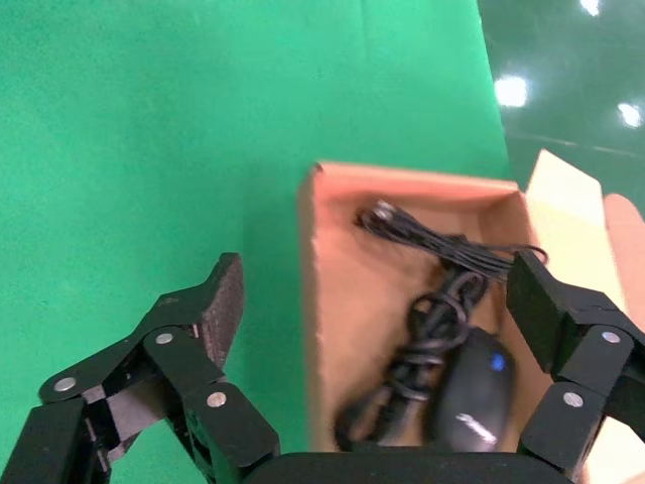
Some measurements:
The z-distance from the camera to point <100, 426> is 3.7 in.
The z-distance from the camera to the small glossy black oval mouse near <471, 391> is 12.5 in.
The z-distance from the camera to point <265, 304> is 12.0 in.
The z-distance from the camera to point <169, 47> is 13.4 in.
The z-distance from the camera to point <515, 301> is 5.5 in.
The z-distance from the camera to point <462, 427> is 12.1 in.
